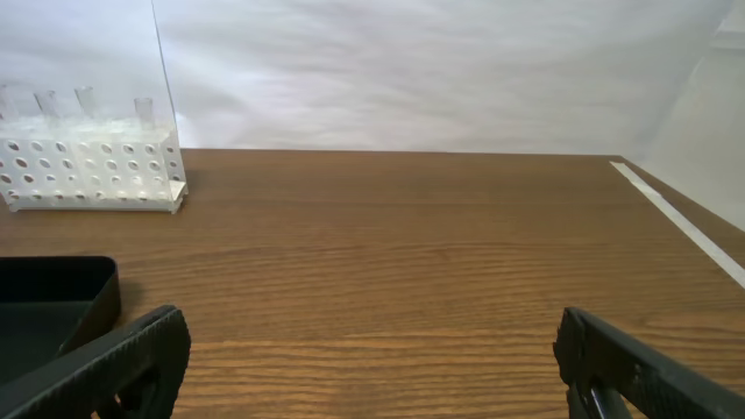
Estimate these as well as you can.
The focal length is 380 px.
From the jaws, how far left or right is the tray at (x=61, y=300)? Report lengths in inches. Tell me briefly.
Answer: 10.6 inches left to line up with the tray.
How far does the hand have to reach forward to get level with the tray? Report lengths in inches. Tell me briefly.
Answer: Estimated 5.3 inches.
